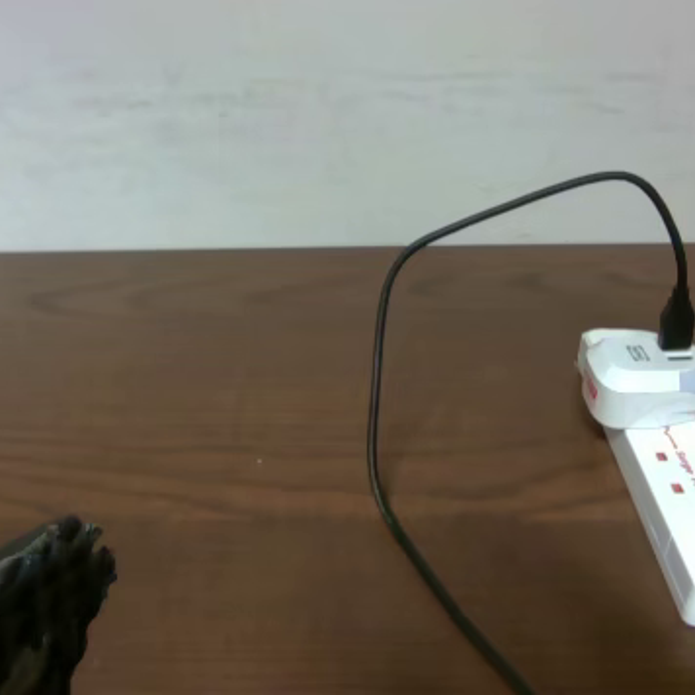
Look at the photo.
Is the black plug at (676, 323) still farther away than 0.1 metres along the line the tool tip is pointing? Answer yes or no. yes
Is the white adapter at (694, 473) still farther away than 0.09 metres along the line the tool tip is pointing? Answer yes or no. yes
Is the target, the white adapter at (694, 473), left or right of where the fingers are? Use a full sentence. Aligning the TCP with the white adapter at (694, 473) requires a shift to the right.
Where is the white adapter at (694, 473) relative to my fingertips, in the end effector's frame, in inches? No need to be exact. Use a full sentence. It's 5 inches to the right, 4 inches down and 7 inches forward in the gripper's frame.
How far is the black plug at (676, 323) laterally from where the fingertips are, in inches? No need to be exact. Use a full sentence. Lining my fingers up with the black plug at (676, 323) takes a sideways move of 6 inches to the right.
